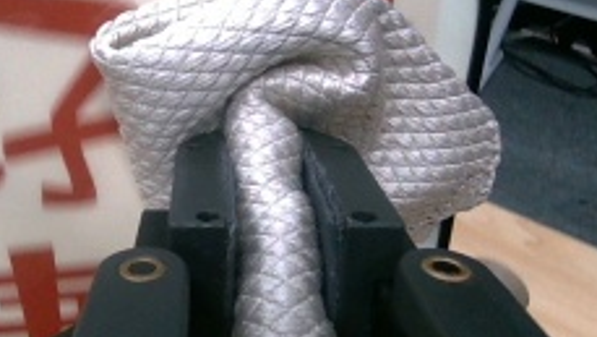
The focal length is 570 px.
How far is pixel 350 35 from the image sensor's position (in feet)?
0.31

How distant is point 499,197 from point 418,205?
4.494ft

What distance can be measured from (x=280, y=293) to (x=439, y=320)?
2.4 centimetres

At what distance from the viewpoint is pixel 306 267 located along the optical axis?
3.39 inches

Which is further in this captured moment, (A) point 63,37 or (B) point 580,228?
(B) point 580,228

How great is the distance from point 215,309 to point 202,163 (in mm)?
24

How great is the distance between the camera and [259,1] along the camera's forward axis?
8.8 centimetres

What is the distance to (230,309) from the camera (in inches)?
3.11

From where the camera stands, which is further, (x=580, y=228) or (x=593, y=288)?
(x=580, y=228)

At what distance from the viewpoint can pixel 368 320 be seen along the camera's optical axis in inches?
3.25

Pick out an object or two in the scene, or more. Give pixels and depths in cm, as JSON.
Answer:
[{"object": "cloth", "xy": [293, 105], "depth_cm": 9.9}]

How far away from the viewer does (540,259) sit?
0.45 metres

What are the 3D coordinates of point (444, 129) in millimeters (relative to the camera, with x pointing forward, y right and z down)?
(113, 27, -7)

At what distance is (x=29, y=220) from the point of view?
10.7cm

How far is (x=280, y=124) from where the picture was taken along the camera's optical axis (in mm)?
99

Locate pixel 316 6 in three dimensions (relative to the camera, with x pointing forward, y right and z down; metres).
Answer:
(0.091, 0.003, -0.026)

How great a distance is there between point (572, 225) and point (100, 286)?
1453 millimetres

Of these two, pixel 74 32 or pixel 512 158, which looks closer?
pixel 74 32
